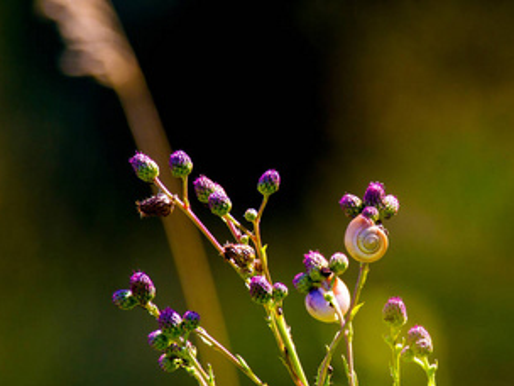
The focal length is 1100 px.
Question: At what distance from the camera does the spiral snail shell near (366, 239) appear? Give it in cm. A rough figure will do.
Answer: 33

